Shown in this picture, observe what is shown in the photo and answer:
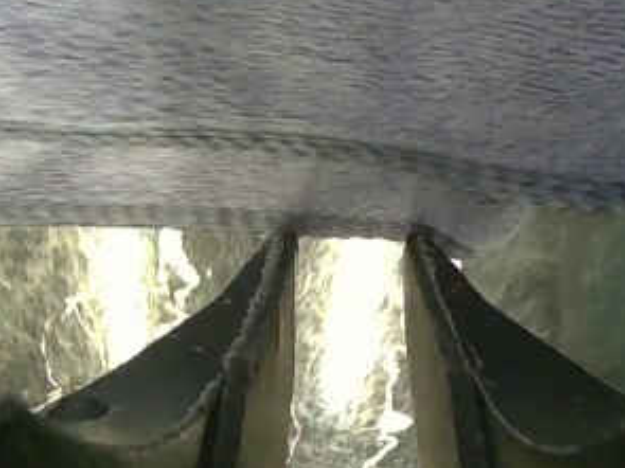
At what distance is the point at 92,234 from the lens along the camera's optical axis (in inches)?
6.40

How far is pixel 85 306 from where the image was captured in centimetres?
17.8

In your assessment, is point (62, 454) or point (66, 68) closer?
point (62, 454)

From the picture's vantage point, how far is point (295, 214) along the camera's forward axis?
152 millimetres

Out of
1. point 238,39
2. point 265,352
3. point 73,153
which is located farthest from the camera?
point 73,153

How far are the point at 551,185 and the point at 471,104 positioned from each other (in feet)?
0.071

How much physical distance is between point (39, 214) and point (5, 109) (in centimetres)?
2.5

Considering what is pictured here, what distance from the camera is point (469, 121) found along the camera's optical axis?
0.426ft

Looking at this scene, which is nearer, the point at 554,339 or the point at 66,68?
the point at 66,68

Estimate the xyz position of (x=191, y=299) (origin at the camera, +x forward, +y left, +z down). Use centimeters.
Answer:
(17.2, 2.4, 1.3)

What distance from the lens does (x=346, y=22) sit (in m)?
0.120

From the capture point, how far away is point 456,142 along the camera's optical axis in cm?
13.3

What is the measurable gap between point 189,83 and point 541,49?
0.055m

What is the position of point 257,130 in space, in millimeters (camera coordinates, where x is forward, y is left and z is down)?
(137, 9, -17)

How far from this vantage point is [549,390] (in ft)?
0.265

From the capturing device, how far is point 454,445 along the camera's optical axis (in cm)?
8.4

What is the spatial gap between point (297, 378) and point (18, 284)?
6.2 cm

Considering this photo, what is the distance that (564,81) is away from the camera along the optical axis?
0.399 ft

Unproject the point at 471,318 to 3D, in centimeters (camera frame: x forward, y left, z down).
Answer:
(10.3, -2.0, 1.0)

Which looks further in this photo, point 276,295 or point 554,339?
point 554,339

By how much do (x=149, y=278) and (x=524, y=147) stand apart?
0.261ft

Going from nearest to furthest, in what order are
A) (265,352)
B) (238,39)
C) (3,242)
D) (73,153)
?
(265,352) → (238,39) → (73,153) → (3,242)

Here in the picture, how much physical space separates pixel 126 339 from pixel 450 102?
0.094 meters
